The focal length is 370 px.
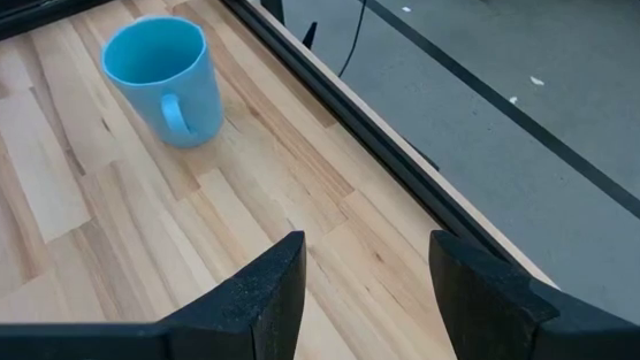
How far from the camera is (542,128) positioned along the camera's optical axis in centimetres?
149.5

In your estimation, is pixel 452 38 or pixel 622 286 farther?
pixel 452 38

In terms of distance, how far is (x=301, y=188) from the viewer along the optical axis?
1.205 ft

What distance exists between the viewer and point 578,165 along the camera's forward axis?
1.396 metres

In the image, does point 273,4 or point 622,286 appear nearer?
point 273,4

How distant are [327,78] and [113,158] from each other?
238 millimetres

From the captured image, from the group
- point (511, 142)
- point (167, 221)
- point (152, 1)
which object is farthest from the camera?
point (511, 142)

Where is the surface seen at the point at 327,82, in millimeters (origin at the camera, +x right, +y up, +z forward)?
(9, 108, 415)

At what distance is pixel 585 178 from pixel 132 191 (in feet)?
5.090

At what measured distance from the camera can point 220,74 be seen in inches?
17.71

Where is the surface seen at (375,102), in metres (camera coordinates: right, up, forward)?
(0.240, 0.329, 1.586)

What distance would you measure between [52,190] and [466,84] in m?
1.619

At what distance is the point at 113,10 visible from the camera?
0.515 m

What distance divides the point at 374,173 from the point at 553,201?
1.239 meters

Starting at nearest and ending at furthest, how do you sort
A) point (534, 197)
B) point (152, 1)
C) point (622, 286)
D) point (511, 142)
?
point (152, 1) → point (622, 286) → point (534, 197) → point (511, 142)

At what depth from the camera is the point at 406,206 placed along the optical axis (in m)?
0.354

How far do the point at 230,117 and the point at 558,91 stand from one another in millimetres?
1693

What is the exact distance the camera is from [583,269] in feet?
3.890

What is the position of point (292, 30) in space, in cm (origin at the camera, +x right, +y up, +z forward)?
(-13.1, 73.6, 184.4)

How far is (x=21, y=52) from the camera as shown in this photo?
475mm

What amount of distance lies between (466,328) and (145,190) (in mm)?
352

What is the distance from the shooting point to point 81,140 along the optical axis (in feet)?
1.318

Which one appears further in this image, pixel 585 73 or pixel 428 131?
pixel 585 73
